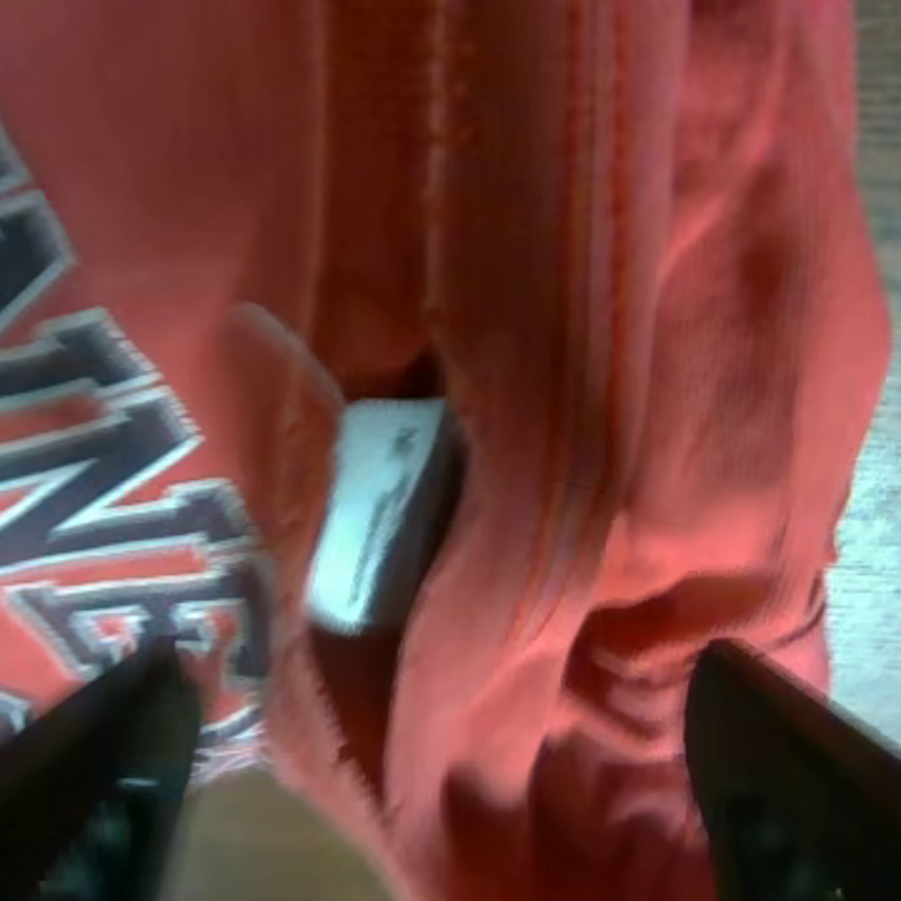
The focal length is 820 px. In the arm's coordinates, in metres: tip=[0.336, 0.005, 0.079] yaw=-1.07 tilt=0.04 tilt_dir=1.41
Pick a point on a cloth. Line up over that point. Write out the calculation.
Cloth: pixel (71, 236)
Spot straight below the gripper: (452, 440)
Gap right in the picture ≈ -0.042 m
Gap up in the picture ≈ 0.055 m
Picture right, in the arm's axes = (cos(yaw), sin(yaw)) = (cos(-1.07), sin(-1.07)) = (0.480, -0.877)
Picture up, in the arm's axes = (-sin(yaw), cos(yaw)) = (0.877, 0.480)
Move = gap right × picture right + gap up × picture up = -0.042 × (0.480, -0.877) + 0.055 × (0.877, 0.480) = (0.028, 0.063) m
Goal = tip + move = (0.336, 0.005) + (0.028, 0.063) = (0.364, 0.068) m
Distance to move = √(0.028² + 0.063²) = 0.069 m
Lined up before the move (within 0.02 m)? 0.069 ≥ 0.02, so no
